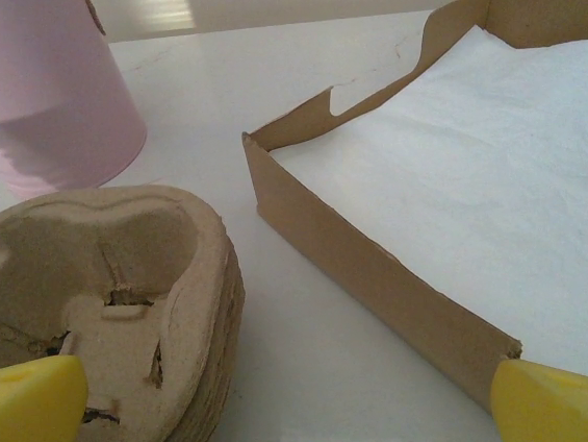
1. Determine whether the shallow brown cardboard tray at pixel (367, 264) or the point at (51, 417) is closer to the camera.
the point at (51, 417)
2. Find the distance between the point at (433, 188) and the camera. Answer in centimeters.
19.3 cm
3. How much larger is the depth of the point at (450, 26) than that of the point at (475, 107) (centimeters)?
3.9 cm
4. How far from the shallow brown cardboard tray at pixel (367, 264) is the point at (433, 188) (centimeters)?
6.1 cm
5. Between the point at (475, 372) and the point at (415, 137), which is further from where the shot was taken?
the point at (415, 137)
